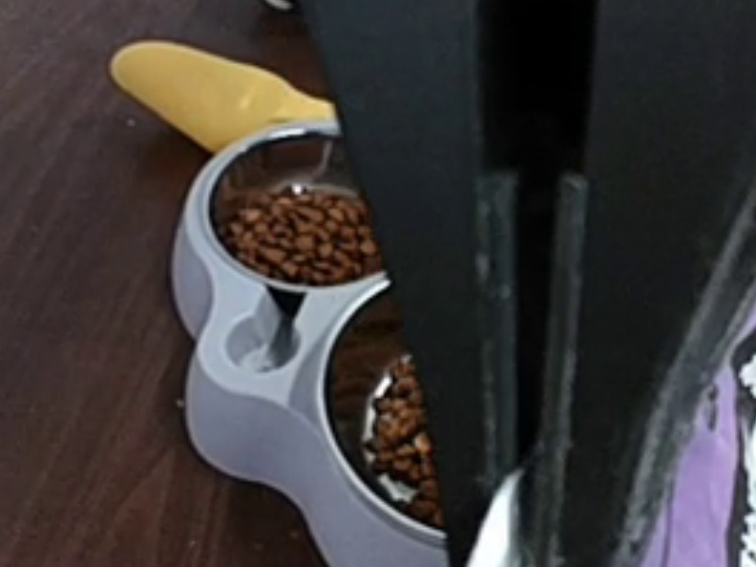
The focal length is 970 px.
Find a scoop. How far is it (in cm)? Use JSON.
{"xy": [216, 98], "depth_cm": 54.6}
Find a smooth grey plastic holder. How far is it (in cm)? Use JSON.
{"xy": [290, 362], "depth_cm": 42.3}
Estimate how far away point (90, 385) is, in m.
0.453
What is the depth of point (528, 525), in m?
0.098
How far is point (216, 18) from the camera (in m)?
0.690
